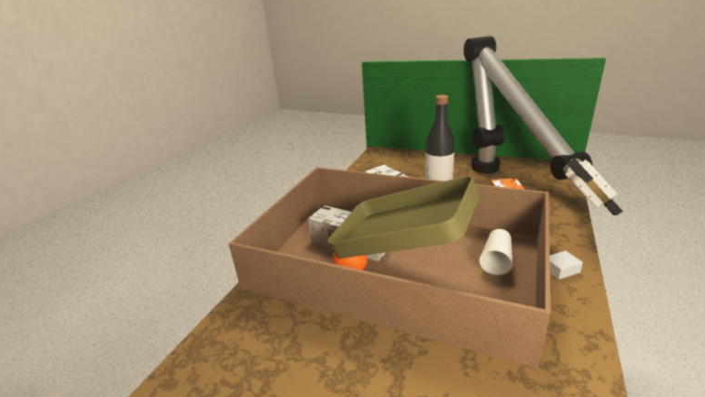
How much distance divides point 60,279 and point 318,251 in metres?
2.167

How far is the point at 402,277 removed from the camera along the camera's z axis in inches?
33.80

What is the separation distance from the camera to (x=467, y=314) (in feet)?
2.133

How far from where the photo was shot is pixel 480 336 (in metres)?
0.660

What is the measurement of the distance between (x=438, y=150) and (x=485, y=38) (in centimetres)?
42.5

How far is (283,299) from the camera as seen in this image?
82.5 cm

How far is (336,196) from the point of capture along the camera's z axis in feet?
3.749

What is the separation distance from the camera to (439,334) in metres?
0.695

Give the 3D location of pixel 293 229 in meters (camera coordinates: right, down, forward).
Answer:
(-0.157, 0.083, 1.042)

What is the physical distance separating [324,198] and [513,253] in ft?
1.761

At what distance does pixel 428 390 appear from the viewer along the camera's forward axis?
622 mm

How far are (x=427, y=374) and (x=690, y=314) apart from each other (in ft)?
5.860

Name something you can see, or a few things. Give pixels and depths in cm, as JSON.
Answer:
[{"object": "cup", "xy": [497, 259], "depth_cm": 88.0}, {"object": "block", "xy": [564, 265], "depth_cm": 82.0}, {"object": "tray", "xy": [406, 216], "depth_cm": 83.3}, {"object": "bottle", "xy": [440, 145], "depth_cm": 104.0}]

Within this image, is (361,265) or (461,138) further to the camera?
(461,138)

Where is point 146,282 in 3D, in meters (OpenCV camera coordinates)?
(-1.185, 0.485, 2.219)

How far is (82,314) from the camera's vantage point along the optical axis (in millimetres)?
2020

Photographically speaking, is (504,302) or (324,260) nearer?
(504,302)
